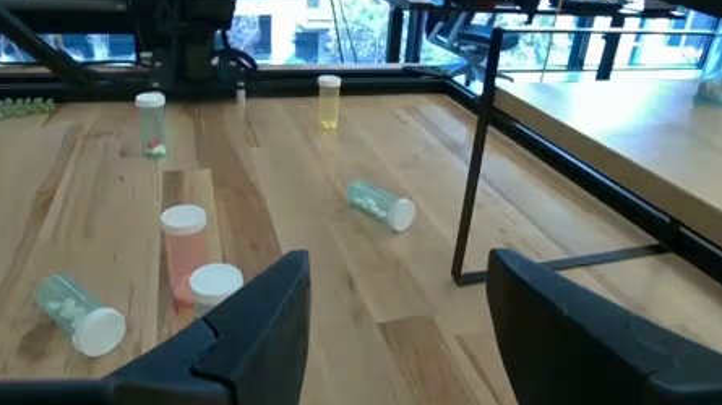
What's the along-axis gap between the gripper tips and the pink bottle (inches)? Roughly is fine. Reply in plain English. Around 7 inches to go.
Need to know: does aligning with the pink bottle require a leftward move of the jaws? Yes.
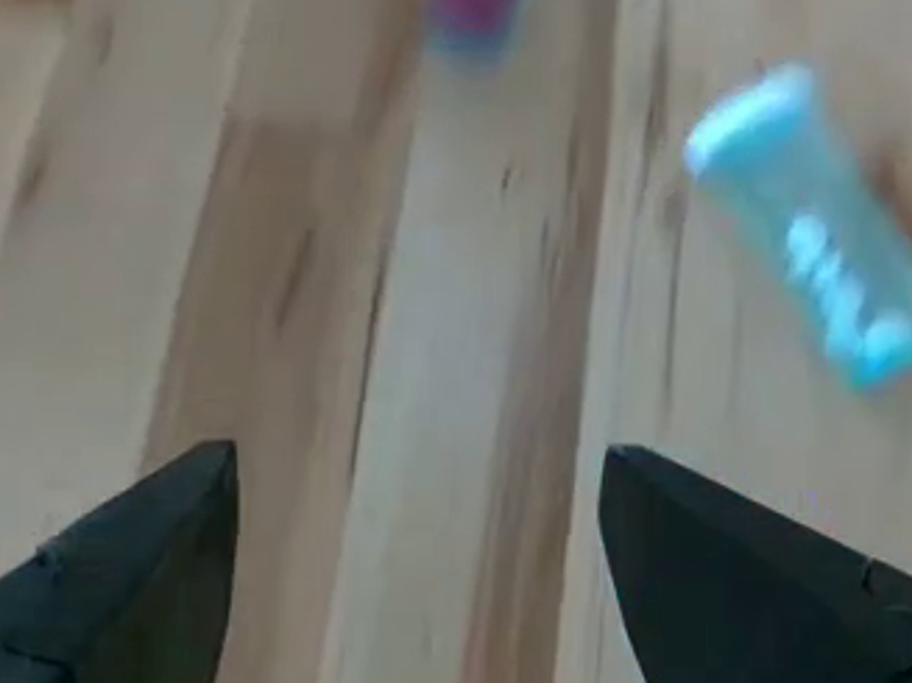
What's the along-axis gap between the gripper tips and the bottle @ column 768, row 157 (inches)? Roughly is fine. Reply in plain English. Around 4 inches to go.
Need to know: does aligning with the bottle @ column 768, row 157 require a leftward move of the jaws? No.
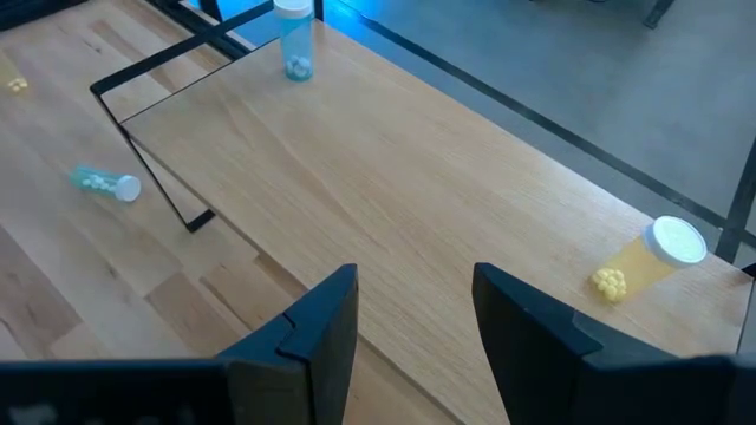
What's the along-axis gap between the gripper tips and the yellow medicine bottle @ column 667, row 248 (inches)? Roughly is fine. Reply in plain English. Around 3 inches to go.
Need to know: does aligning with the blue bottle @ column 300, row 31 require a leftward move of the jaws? Yes.
